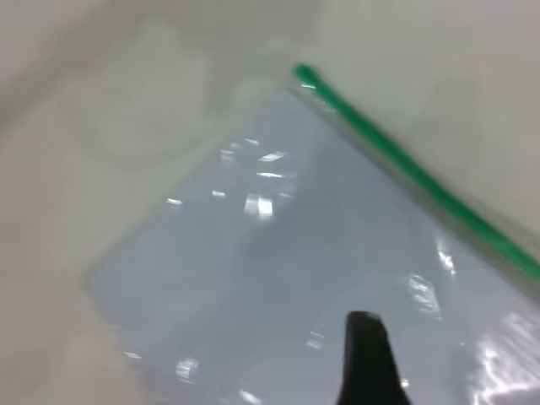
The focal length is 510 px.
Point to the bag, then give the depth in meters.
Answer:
(278, 278), 0.338 meters

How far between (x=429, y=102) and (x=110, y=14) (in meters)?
0.322

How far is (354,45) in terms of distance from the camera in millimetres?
367

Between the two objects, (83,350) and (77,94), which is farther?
(77,94)

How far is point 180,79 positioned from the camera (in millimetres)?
430

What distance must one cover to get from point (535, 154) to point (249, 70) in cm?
21.1

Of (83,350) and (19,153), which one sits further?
(19,153)

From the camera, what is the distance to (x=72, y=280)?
1.349 ft

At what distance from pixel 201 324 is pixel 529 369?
0.199 meters

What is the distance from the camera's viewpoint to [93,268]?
0.406 m

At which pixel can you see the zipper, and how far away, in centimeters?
(405, 160), 32.8 centimeters

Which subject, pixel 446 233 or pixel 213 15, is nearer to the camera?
pixel 446 233

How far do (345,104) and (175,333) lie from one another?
0.198 m

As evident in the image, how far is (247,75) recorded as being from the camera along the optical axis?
0.400 m

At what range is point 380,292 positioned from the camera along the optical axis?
31.0 centimetres

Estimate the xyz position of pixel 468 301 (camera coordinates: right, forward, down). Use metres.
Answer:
(0.114, 0.290, 0.053)

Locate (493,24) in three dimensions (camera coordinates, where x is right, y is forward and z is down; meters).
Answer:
(0.146, 0.332, -0.117)

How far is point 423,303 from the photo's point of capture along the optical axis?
11.77 inches

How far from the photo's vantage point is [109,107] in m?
0.455
